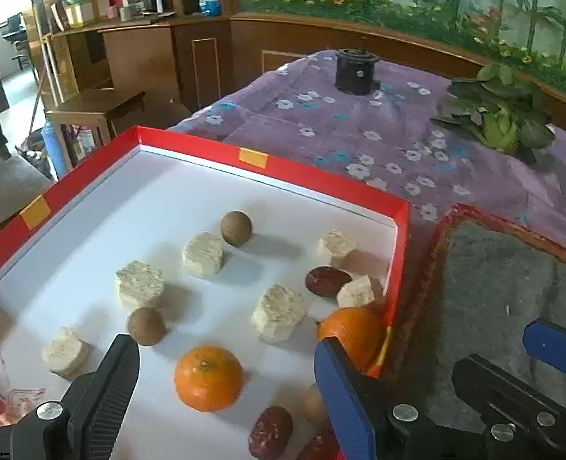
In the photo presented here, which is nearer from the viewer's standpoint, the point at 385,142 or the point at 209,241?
the point at 209,241

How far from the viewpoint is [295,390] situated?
6.70 inches

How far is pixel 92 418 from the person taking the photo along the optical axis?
0.065 meters

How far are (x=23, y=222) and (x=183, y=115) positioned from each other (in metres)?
1.182

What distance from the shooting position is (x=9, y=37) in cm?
277.5

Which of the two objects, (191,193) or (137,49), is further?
(137,49)

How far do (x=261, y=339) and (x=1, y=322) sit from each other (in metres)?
0.173

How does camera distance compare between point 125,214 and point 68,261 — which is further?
point 125,214

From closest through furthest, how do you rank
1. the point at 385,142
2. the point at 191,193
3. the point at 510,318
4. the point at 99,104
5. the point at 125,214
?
the point at 510,318 → the point at 125,214 → the point at 191,193 → the point at 385,142 → the point at 99,104

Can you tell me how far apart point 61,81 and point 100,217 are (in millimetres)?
1977

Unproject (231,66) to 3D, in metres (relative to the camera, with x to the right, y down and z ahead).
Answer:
(-0.201, -0.720, 1.434)

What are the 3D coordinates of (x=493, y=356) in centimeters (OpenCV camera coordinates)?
(14.2, 7.7, 19.2)

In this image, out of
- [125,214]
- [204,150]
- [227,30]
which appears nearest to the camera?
[125,214]

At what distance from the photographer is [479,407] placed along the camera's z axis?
10.1cm

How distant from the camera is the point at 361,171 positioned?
0.344 meters

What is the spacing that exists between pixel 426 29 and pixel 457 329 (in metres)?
1.294

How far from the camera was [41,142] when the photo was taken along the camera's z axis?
1670mm

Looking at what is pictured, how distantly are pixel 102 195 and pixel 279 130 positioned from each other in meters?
0.216

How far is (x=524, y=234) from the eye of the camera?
0.276 m

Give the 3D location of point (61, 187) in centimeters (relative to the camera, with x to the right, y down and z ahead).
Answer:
(-17.7, -3.8, 24.5)

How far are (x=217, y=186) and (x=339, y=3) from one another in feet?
4.066

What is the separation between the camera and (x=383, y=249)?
256 millimetres

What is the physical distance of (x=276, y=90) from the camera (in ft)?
1.576
